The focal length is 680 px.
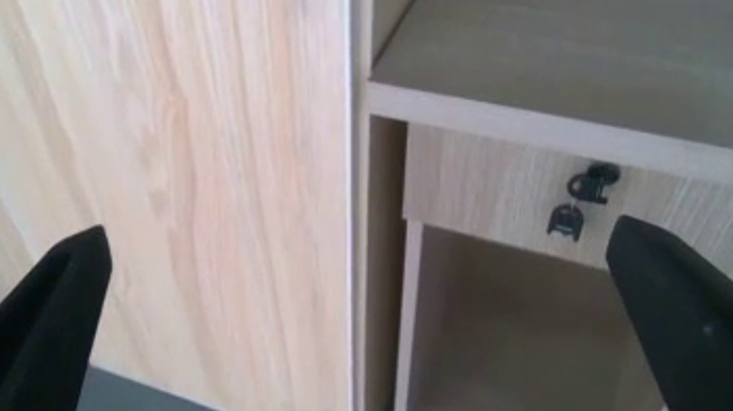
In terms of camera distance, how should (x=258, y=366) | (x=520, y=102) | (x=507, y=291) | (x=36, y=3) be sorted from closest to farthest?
1. (x=520, y=102)
2. (x=36, y=3)
3. (x=258, y=366)
4. (x=507, y=291)

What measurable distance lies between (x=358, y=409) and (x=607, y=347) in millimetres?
399

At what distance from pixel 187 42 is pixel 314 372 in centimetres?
43.4

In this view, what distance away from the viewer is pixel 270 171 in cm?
59.9

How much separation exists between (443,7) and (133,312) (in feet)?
1.750

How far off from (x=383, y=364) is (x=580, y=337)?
34.5 cm

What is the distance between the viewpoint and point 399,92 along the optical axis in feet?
1.665

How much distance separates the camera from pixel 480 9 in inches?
22.75

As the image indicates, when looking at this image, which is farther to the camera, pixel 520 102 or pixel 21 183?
pixel 21 183

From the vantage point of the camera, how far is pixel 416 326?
29.61 inches

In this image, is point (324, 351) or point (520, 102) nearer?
point (520, 102)

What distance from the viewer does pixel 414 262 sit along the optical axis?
0.663 metres

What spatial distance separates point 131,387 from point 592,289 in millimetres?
743

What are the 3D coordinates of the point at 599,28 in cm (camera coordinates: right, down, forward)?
(17.6, -13.4, 55.9)

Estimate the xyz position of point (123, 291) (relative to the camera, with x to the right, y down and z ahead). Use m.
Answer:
(-0.298, 0.106, 0.806)

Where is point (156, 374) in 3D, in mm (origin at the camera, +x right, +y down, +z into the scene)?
(-303, 246, 945)

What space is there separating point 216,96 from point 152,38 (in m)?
0.067

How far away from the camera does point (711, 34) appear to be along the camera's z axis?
55.4 centimetres

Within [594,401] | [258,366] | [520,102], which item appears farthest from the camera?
[594,401]

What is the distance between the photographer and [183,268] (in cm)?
74.2

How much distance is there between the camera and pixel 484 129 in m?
0.504

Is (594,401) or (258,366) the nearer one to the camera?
(258,366)

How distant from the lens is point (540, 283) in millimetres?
1086
